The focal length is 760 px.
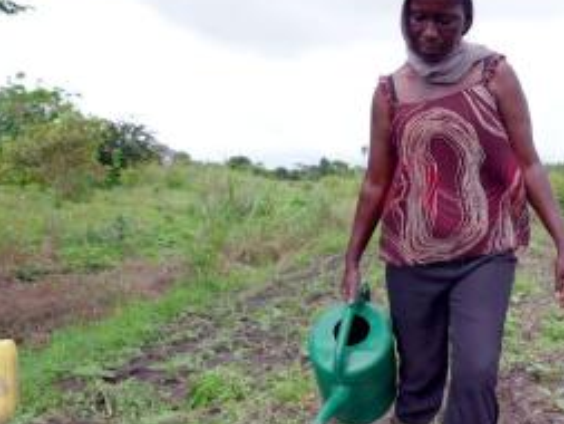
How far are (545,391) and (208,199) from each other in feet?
20.6

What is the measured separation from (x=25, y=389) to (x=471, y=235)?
2.65m

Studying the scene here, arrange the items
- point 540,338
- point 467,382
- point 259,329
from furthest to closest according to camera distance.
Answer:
1. point 259,329
2. point 540,338
3. point 467,382

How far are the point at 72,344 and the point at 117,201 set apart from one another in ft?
27.1

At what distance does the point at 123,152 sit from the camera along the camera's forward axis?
16073 millimetres

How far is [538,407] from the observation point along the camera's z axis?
2817 millimetres

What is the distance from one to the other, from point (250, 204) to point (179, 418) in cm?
567

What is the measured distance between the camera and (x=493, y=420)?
1.83 meters

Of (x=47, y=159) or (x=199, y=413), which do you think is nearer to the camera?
(x=199, y=413)

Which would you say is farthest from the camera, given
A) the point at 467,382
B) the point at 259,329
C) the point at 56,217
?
the point at 56,217

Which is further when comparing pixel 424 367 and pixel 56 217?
pixel 56 217

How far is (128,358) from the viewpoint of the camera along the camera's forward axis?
4.28 m

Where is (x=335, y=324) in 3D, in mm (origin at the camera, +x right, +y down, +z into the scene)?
(144, 299, 2001)

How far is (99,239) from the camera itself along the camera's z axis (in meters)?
9.52

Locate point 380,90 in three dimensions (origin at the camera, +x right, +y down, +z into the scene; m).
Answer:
(0.26, -0.32, 1.98)

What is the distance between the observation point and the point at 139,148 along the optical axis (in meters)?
16.3

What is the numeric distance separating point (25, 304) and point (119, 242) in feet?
10.2

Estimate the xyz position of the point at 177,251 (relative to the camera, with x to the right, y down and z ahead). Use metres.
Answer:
(-1.14, 0.44, 8.74)

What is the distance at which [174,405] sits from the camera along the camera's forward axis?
3337 millimetres

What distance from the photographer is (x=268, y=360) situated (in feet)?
12.8

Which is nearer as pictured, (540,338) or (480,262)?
(480,262)

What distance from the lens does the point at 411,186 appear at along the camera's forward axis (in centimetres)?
193

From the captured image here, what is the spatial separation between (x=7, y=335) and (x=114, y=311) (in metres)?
0.73
